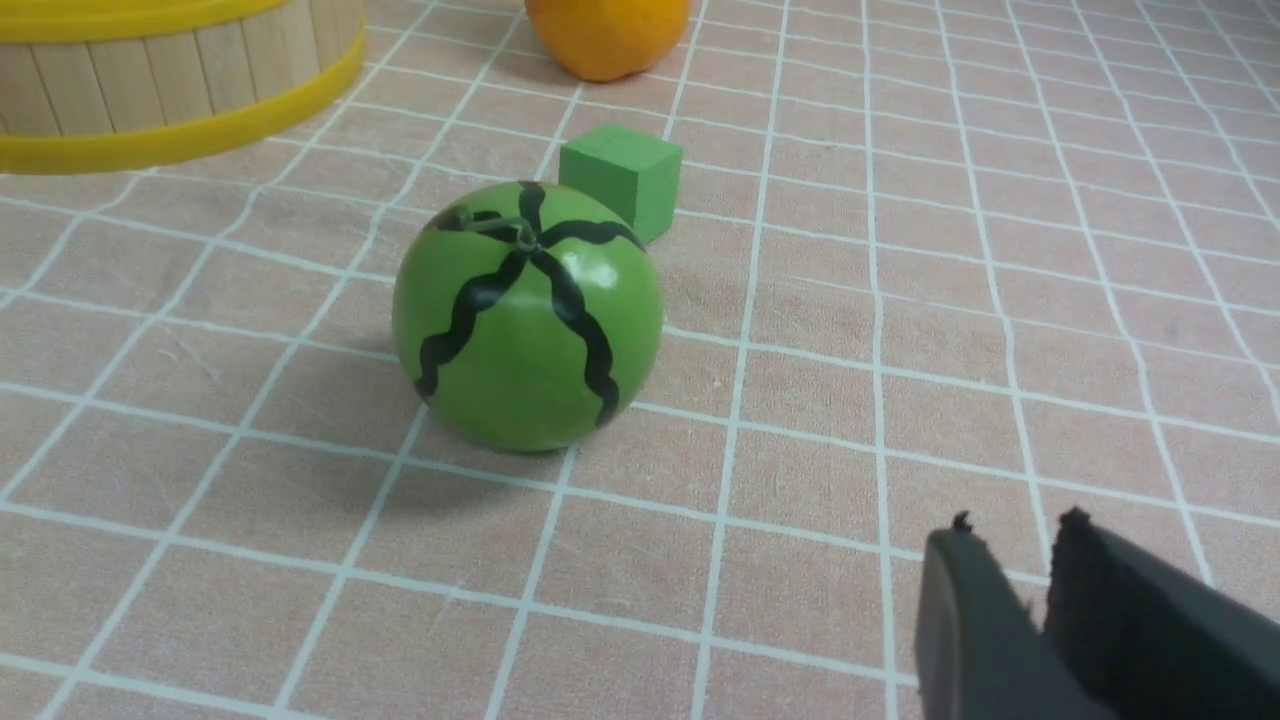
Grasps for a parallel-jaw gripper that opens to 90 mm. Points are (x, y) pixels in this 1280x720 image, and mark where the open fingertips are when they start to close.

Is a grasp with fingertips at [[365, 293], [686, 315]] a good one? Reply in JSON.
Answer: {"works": true}

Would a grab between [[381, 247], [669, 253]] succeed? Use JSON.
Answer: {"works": false, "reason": "slips"}

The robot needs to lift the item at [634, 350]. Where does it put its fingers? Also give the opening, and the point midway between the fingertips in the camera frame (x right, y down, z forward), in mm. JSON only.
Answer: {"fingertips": [[369, 310], [680, 316]], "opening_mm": 85, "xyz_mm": [-36, -18, 252]}

